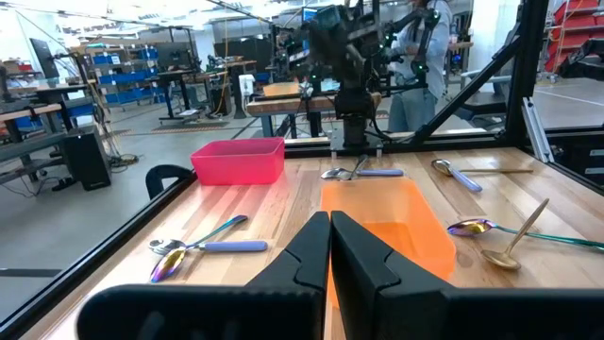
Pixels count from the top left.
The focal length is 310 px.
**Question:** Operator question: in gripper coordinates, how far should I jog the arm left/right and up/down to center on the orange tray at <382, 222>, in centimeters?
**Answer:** 10.5 right and 16.7 down

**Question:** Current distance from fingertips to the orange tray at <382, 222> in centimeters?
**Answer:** 36.1

